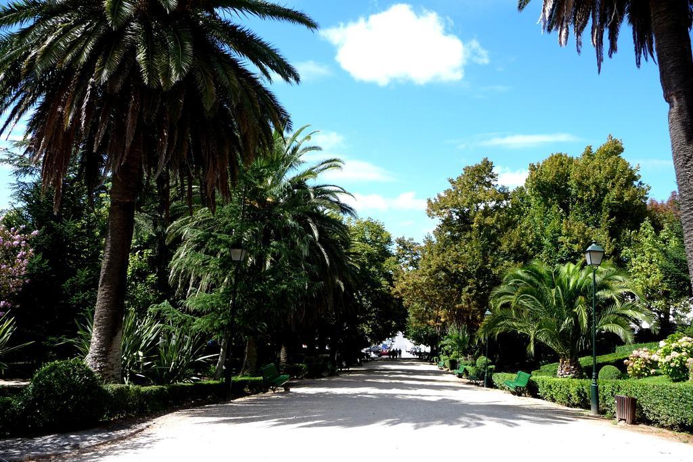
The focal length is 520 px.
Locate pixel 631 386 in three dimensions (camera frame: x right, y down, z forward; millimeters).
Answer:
(6874, 3751, 12562)

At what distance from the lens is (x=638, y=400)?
12.2 m

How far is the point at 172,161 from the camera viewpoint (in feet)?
44.3

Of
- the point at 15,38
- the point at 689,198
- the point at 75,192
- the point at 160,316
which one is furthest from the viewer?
the point at 75,192

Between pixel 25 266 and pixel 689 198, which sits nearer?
pixel 689 198

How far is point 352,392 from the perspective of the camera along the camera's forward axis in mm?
19422

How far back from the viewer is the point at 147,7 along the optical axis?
12328 millimetres

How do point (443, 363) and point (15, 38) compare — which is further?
point (443, 363)

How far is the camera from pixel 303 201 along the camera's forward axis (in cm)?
2430

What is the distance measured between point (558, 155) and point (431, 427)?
125 feet

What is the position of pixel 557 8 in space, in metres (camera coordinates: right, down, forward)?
(5.12, -5.39, 12.62)

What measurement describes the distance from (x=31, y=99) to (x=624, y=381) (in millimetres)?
16469

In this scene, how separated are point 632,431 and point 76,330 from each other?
69.9 feet

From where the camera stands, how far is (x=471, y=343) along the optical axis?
122 ft

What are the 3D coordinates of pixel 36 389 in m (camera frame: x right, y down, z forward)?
(-5.42, 2.78, 9.12)

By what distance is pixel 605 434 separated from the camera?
10383 millimetres

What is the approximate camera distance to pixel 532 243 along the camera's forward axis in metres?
37.9

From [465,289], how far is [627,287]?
13.4 metres

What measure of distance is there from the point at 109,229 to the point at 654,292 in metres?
30.7

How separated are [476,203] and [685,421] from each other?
23673 mm

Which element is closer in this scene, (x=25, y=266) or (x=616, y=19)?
(x=616, y=19)

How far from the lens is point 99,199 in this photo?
28156 mm

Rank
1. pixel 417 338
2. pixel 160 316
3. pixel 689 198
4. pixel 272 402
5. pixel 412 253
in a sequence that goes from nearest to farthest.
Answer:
pixel 689 198, pixel 272 402, pixel 160 316, pixel 412 253, pixel 417 338
